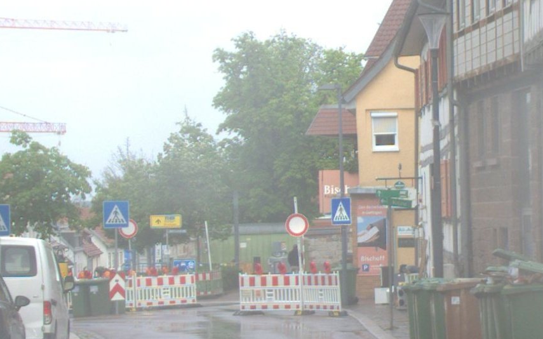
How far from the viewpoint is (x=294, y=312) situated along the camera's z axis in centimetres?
5611

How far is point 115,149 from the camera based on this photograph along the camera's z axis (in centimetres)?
6143

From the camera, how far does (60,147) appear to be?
65.4 m

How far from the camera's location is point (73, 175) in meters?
64.5

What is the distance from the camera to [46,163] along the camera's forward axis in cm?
6461

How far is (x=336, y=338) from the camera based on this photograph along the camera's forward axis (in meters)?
54.9

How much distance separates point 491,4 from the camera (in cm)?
4152
